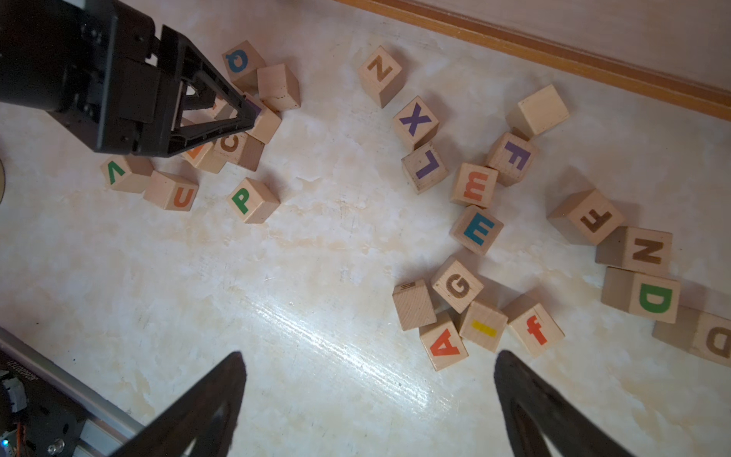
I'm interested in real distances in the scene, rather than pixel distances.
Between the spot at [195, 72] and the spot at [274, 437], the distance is 30.1 centimeters.
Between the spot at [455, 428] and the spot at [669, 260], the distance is 20.8 centimeters.
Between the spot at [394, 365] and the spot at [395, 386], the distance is 1.7 centimeters.
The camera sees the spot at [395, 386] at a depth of 24.5 centimeters.
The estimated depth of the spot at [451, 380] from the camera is 23.7 centimeters.
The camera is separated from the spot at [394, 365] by 24.5 centimeters.
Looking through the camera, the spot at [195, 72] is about 15.4 centimeters away.
